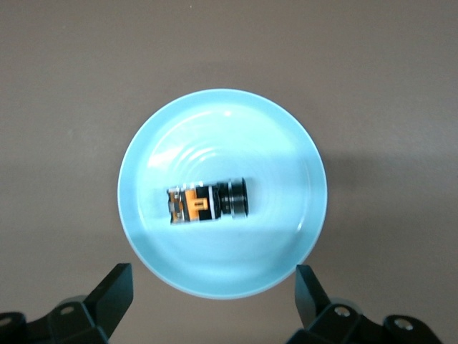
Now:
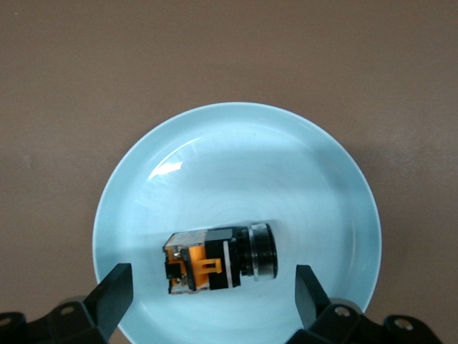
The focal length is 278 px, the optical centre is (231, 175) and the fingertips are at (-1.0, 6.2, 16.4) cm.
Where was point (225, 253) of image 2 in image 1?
[210, 195]
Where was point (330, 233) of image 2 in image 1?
[292, 187]
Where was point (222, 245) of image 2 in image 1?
[208, 189]
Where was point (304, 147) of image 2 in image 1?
[273, 123]
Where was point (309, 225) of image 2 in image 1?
[276, 181]
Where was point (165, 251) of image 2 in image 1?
[168, 194]
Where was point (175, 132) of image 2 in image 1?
[177, 112]
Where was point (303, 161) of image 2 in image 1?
[272, 134]
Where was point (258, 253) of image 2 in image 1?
[234, 198]
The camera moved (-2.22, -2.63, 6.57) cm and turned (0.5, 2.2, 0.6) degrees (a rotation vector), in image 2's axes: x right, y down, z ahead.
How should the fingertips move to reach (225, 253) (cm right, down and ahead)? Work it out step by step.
Match in image 1: (210, 195)
Lens distortion: small
Corrected for the turn = (210, 195) rotated by (-0.5, -2.2, -0.6) degrees = (199, 198)
Disparity in y = 198 - 253 = -55 px
Pixels from centre = 198 - 175 = 23 px
Depth = (focal length * move down - pixels from centre * move ahead) / disparity = (278 * (-2.63) - 23 * 6.57) / (-55) = (-731.14 - 151.11) / (-55) = -882.25 / (-55) = 16.0 cm
Right of the camera = (x - centre x) * depth / focal length = (225 - 231) * 16.0 / 278 = -0.3 cm
Down from the camera = (y - centre y) * depth / focal length = (253 - 175) * 16.0 / 278 = 4.5 cm
Offset = (right, down, depth) - fingertips = (-0.3, 4.5, 16.0) - (-1.0, 6.2, 16.4) = (0.7, -1.7, -0.4) cm
Between the fingers? maybe
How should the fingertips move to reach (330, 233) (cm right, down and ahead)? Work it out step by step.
Match in image 1: (292, 187)
Lens distortion: small
Corrected for the turn = (292, 187) rotated by (-0.5, -2.2, -0.6) degrees = (281, 189)
Disparity in x = 281 - 330 = -49 px
Pixels from centre = 281 - 231 = 50 px
Depth = (focal length * move right - pixels from centre * move ahead) / disparity = (278 * (-2.22) - 50 * 6.57) / (-49) = (-617.16 - 328.5) / (-49) = -945.66 / (-49) = 19.3 cm
Right of the camera = (x - centre x) * depth / focal length = (330 - 231) * 19.3 / 278 = 6.9 cm
Down from the camera = (y - centre y) * depth / focal length = (233 - 175) * 19.3 / 278 = 4.0 cm
Offset = (right, down, depth) - fingertips = (6.9, 4.0, 19.3) - (-1.0, 6.2, 16.4) = (7.9, -2.2, 2.9) cm
Between the fingers? no
